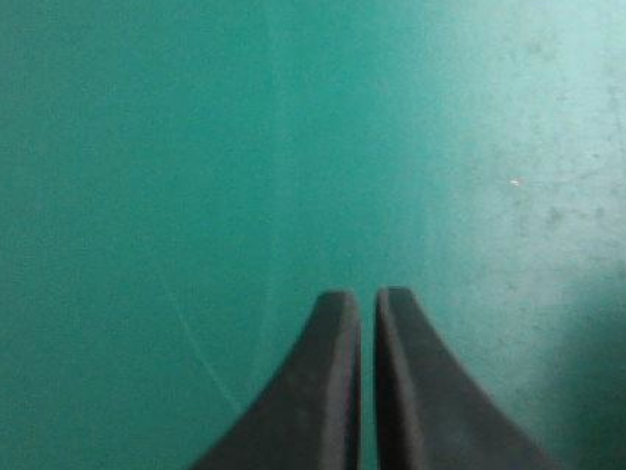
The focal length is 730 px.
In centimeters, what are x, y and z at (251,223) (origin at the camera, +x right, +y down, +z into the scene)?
(-2.7, -0.5, 32.8)

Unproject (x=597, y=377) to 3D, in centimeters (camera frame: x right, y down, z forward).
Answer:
(10.8, 5.4, 28.1)

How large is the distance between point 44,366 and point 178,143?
112mm

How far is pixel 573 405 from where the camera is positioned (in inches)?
11.01

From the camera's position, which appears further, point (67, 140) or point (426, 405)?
point (67, 140)

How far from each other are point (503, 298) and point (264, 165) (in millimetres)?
121

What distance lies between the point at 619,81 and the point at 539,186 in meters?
0.061

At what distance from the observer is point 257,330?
313 millimetres

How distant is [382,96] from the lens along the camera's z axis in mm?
333

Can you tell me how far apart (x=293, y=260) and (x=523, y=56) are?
0.140 m

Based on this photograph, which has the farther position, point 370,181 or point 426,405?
point 370,181

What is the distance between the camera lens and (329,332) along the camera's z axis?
0.333 feet

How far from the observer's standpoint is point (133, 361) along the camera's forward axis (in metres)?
0.321

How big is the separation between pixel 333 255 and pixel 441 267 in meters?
0.046

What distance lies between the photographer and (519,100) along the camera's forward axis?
1.044 feet

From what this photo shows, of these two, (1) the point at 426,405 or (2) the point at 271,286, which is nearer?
(1) the point at 426,405

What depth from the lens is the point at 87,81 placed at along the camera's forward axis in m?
0.368

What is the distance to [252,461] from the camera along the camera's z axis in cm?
7.4

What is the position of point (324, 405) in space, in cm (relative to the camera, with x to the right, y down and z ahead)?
(0.1, 1.9, 8.4)

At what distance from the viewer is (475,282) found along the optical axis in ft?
0.983

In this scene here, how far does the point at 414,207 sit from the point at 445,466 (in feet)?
0.809
